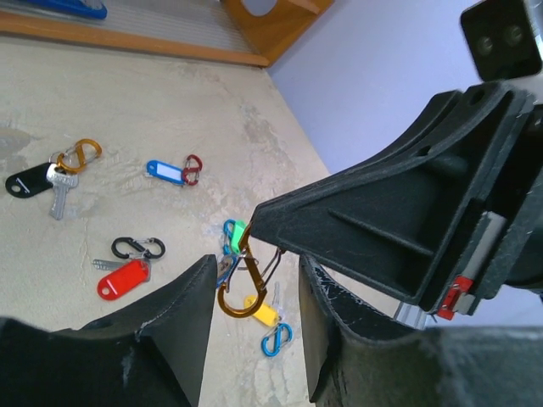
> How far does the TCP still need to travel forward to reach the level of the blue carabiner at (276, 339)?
0.063 m
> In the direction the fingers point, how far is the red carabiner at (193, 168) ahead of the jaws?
0.231 m
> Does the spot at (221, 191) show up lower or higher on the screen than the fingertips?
higher
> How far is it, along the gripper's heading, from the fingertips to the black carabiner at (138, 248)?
0.102 m
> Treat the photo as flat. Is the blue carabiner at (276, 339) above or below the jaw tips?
below
